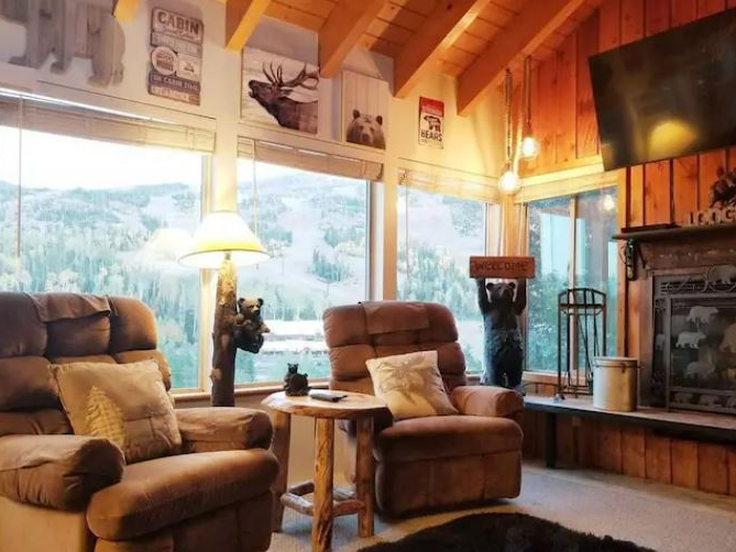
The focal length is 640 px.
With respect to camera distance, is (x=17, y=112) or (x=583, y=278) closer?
(x=17, y=112)

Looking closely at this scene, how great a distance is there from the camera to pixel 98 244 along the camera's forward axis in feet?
11.0

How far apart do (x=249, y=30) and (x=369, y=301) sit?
5.54 feet

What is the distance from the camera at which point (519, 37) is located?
435 centimetres

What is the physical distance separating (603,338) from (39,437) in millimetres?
3464

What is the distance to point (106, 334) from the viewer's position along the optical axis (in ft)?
9.07

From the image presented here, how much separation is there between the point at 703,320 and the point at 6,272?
148 inches

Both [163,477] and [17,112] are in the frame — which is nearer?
[163,477]

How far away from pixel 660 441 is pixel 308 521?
2251 mm

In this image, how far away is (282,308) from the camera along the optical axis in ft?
13.0

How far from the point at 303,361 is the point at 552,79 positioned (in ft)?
9.02

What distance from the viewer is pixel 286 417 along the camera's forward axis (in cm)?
295

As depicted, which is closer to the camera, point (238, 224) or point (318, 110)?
point (238, 224)

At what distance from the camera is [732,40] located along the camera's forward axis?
3.43m

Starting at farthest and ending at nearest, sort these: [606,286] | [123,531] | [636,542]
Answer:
[606,286] → [636,542] → [123,531]

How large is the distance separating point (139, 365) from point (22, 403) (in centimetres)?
44

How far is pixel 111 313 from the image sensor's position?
282 cm

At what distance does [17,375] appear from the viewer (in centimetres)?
242

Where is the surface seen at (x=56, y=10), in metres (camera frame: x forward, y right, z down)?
(3.14, -1.50, -1.28)

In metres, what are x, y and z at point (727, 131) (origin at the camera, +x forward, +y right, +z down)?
(3.47, 1.97, -0.79)

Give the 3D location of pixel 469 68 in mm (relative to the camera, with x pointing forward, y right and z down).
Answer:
(4769, 754, -1543)

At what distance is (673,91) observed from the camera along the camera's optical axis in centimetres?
369

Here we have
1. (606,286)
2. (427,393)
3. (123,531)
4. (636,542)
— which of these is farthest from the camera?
(606,286)
